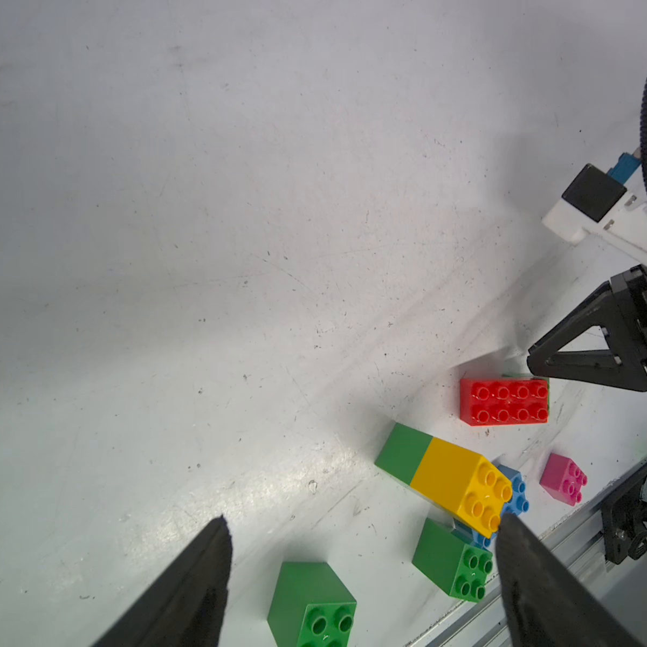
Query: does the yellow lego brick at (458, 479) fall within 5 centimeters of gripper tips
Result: nope
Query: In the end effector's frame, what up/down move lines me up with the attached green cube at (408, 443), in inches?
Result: down: 3.3 inches
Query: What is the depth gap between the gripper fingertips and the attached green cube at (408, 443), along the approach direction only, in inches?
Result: 4.6 inches
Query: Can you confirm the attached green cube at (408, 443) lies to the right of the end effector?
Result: yep
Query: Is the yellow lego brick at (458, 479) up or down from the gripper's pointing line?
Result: down
